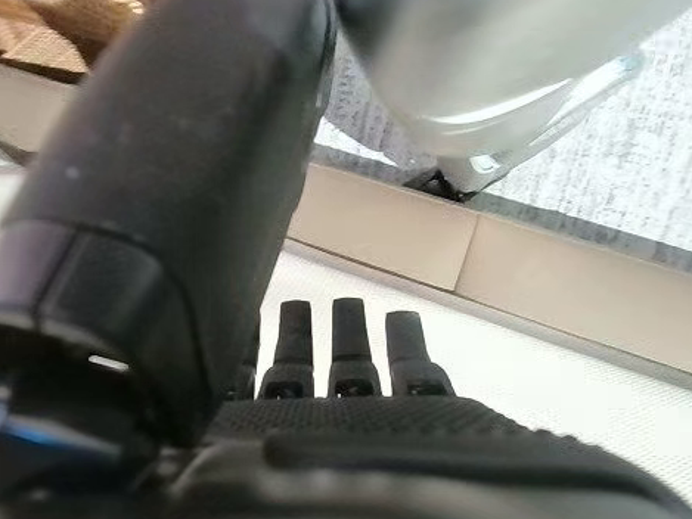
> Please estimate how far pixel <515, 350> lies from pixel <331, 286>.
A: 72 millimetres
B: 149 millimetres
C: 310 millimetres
B
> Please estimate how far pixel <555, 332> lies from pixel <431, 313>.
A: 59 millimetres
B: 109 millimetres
B
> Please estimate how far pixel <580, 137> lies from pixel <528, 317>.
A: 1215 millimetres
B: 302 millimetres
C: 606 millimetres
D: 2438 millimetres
B
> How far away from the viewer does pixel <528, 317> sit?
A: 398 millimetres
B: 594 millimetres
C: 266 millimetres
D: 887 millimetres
A
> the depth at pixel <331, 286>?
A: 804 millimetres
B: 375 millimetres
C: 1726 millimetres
B
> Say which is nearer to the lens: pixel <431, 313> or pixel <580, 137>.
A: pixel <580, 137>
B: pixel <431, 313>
B
